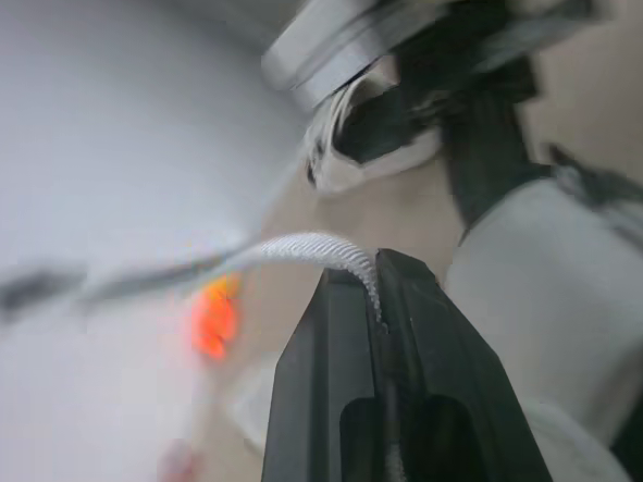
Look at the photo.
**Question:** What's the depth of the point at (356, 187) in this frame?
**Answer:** The camera is 496 mm from the point at (356, 187).

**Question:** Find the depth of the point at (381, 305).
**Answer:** Around 75 mm.

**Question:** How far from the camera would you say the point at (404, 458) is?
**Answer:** Roughly 61 mm from the viewpoint.

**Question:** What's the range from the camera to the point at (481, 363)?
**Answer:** Roughly 63 mm.

